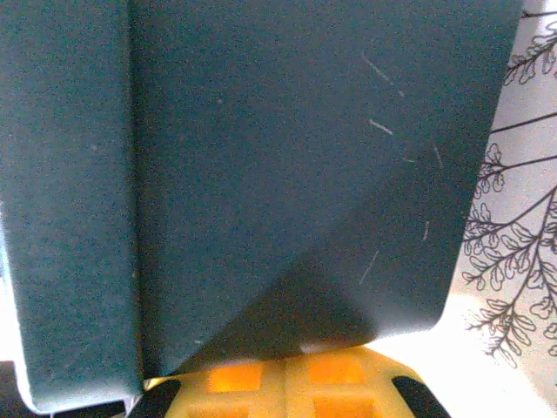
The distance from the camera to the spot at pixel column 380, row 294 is 65 millimetres.
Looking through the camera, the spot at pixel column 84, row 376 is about 52 millimetres away.
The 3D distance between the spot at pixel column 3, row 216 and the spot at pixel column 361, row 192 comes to 51 millimetres.
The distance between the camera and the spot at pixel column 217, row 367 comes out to 61 millimetres.
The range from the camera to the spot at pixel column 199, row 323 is 56 millimetres.
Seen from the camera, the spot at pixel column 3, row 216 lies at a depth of 42 millimetres.
